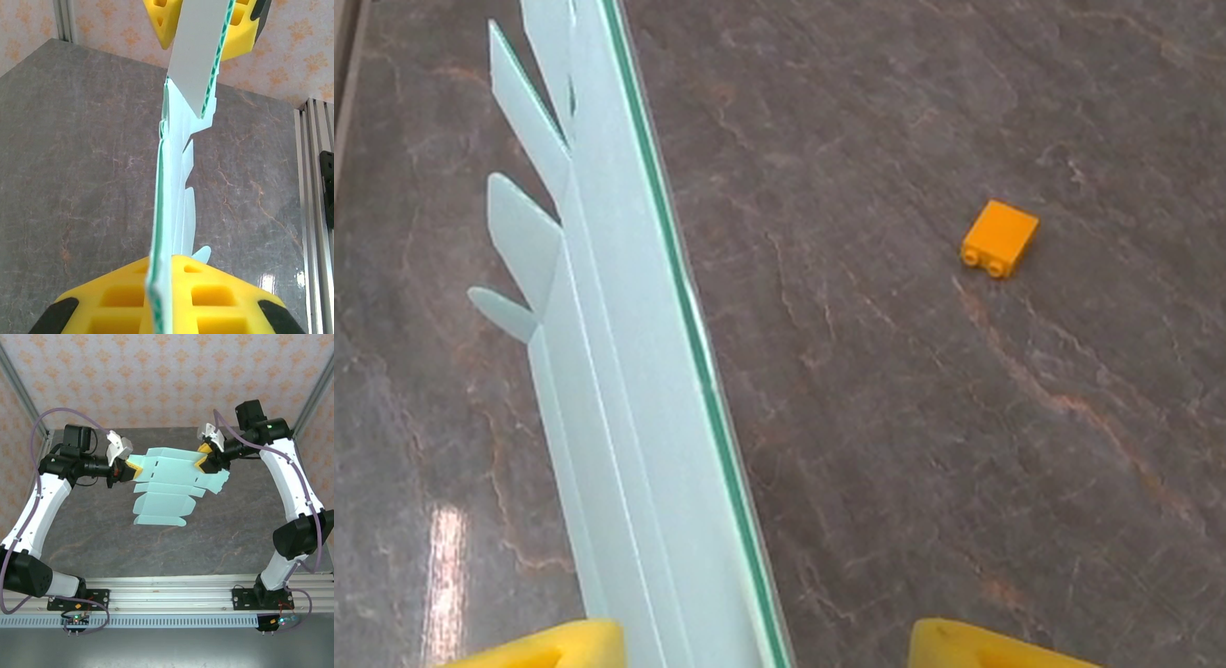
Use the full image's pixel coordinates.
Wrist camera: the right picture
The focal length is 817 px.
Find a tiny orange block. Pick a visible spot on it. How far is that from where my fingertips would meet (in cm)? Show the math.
Where the fingertips would meet: pixel (769, 660), depth ≈ 9.3 cm
Tiny orange block: pixel (999, 237), depth ≈ 48.1 cm
Ahead = object depth - fingertip depth = 48.1 - 9.3 = 38.8 cm
Right of the fingertips ≈ 13.8 cm
Down from the fingertips ≈ -10.3 cm
Straight-line distance = sqrt(ahead^2 + right^2 + down^2) = sqrt(38.8^2 + 13.8^2 + (-10.3)^2) = 42.4 cm
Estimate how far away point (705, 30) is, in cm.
61.5
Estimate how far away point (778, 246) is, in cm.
50.7
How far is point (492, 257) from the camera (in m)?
0.517
